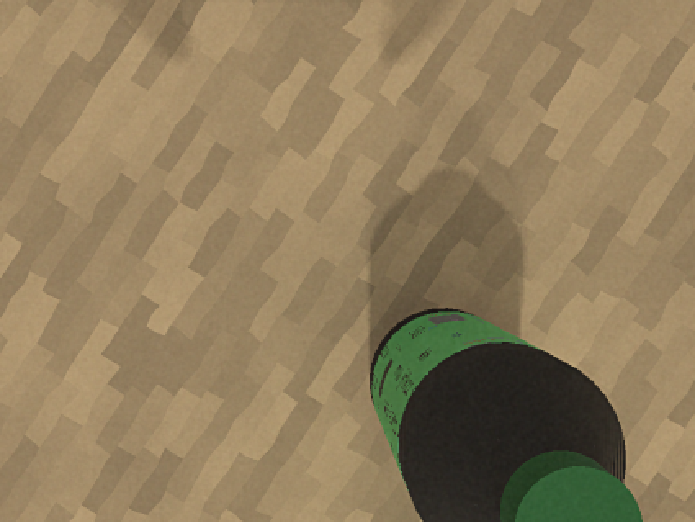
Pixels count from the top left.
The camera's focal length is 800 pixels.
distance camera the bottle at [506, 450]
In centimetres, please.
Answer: Approximately 21.1 centimetres
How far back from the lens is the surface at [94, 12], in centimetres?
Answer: Approximately 35.0 centimetres
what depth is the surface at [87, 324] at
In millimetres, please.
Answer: Approximately 356 millimetres
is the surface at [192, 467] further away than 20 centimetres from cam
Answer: Yes
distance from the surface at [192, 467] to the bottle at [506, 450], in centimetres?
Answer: Approximately 19.3 centimetres
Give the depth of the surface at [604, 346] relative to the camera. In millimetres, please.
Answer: Approximately 370 millimetres
